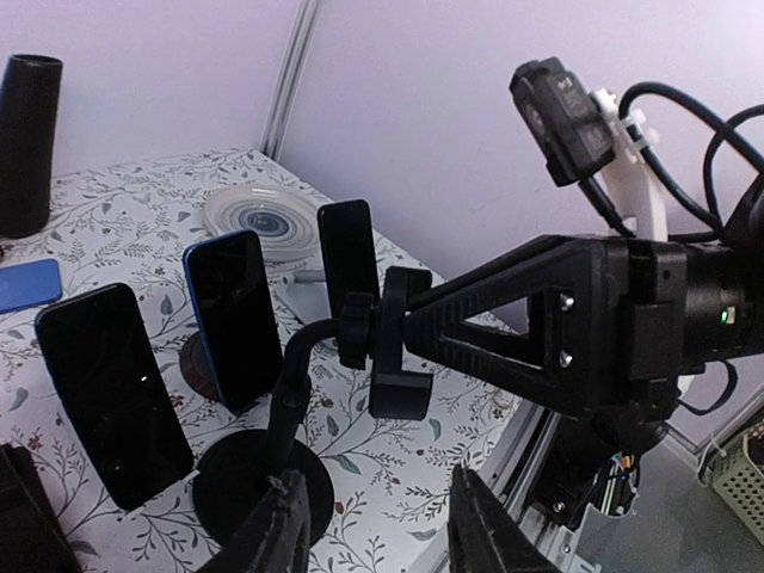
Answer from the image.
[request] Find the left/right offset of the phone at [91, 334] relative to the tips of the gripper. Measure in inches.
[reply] The lateral move that lines the hand up with the phone at [91, 334] is 6.8 inches to the left.
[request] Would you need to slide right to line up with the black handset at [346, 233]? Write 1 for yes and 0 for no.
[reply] 0
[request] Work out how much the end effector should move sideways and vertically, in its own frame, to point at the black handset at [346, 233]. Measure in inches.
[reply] The in-plane displacement from the gripper axis to the black handset at [346, 233] amounts to 1.3 inches to the left and 1.8 inches down.
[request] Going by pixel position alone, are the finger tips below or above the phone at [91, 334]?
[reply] The finger tips appear below the phone at [91, 334] in the photo.
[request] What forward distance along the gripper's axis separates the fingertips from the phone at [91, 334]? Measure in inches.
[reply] Looking down the gripper's axis, the fingertips are behind the phone at [91, 334] by 4.2 inches.
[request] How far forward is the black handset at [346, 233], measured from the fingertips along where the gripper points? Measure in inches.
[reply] Along where the gripper points, the separation between its tips and the black handset at [346, 233] is 12.9 inches.
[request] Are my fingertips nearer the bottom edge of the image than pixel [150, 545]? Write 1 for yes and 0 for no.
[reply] 0.
